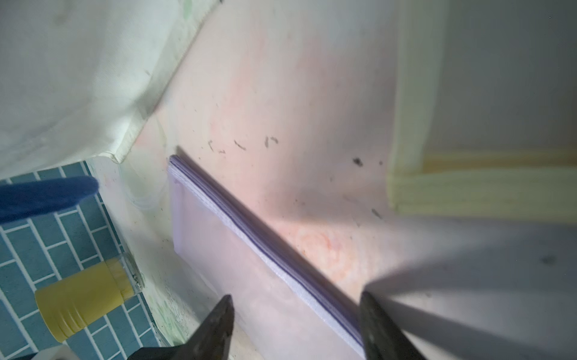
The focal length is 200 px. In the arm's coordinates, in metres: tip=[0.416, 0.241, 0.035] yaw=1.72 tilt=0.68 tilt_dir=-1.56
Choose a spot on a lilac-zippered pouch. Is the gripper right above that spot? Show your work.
Lilac-zippered pouch: pixel (297, 318)
Going straight down, the gripper lands at: (309, 282)
Gap right in the picture ≈ -0.011 m
Gap up in the picture ≈ -0.037 m
Picture right, in the arm's axes = (cos(yaw), sin(yaw)) = (cos(1.72), sin(1.72)) = (-0.149, 0.989)
Picture up, in the arm's axes = (-sin(yaw), cos(yaw)) = (-0.989, -0.149)
Move = gap right × picture right + gap up × picture up = -0.011 × (-0.149, 0.989) + (-0.037) × (-0.989, -0.149) = (0.038, -0.005) m
Target = tip + move = (0.416, 0.241) + (0.038, -0.005) = (0.454, 0.236) m
Distance to move = √(0.038² + (-0.005)²) = 0.038 m
Lined up (within 0.02 m)? 0.038 ≥ 0.02, so no
